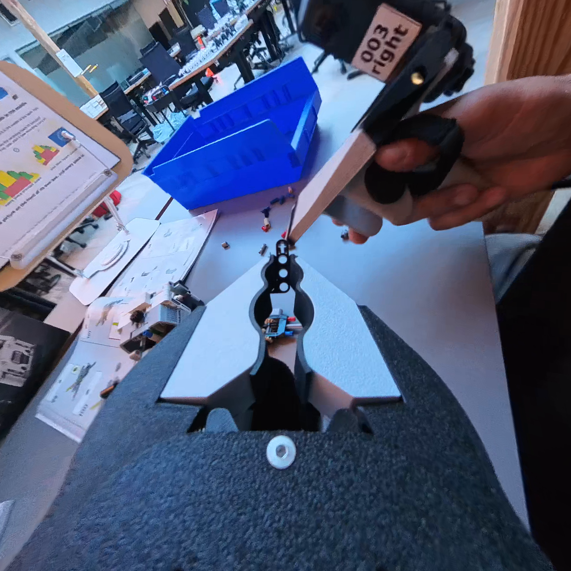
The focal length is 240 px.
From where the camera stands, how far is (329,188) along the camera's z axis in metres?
0.13

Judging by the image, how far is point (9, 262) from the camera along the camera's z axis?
360 mm

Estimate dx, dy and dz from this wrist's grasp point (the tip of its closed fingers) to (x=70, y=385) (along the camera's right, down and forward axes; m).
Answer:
(-0.311, 0.159, 0.195)

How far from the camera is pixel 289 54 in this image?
3.73 m

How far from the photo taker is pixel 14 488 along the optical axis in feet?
0.94

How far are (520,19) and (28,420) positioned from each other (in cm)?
105.2

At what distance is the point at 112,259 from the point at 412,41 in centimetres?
59.1

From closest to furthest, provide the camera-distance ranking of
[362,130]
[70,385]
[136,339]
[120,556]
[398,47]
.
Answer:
1. [120,556]
2. [362,130]
3. [398,47]
4. [136,339]
5. [70,385]

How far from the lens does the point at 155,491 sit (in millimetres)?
44

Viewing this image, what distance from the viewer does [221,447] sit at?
5.0 cm

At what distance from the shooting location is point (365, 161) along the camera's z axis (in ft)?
0.41

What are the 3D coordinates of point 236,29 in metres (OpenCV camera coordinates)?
(-0.589, -3.064, 2.868)

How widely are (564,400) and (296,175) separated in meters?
0.37

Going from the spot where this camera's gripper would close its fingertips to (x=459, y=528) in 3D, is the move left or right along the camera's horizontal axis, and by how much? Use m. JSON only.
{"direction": "right", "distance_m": 0.029}

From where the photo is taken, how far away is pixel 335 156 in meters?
0.13

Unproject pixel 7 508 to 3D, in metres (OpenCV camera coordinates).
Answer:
(-0.312, 0.251, 0.269)

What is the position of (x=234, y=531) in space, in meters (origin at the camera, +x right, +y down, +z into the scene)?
(-0.008, 0.041, 0.040)

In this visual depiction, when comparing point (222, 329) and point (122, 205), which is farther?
point (122, 205)

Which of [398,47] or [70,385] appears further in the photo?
[70,385]

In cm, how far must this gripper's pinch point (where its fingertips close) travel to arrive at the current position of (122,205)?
407.1

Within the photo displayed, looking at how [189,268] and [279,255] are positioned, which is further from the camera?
[189,268]

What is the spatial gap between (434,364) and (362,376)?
0.14m

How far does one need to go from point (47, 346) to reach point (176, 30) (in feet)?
21.30

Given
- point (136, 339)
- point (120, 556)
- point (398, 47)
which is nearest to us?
point (120, 556)

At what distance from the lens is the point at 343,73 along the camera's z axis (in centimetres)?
250.6

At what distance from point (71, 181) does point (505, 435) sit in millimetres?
617

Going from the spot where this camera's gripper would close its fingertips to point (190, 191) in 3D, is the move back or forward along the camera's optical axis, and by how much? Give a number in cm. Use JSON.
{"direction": "forward", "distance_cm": 30.7}
